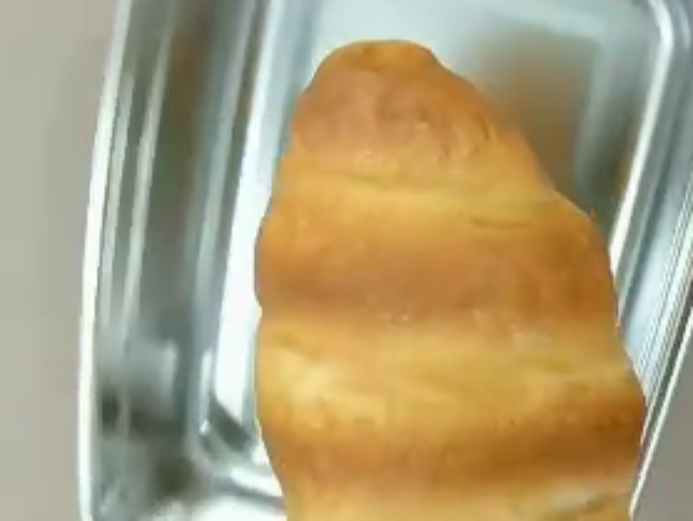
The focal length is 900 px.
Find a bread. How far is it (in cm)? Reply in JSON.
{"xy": [447, 370], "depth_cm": 9.9}
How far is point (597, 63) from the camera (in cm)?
21.1
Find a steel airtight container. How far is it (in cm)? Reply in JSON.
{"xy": [175, 98], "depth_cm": 20.0}
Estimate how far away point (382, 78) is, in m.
0.10
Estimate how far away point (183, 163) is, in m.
0.21
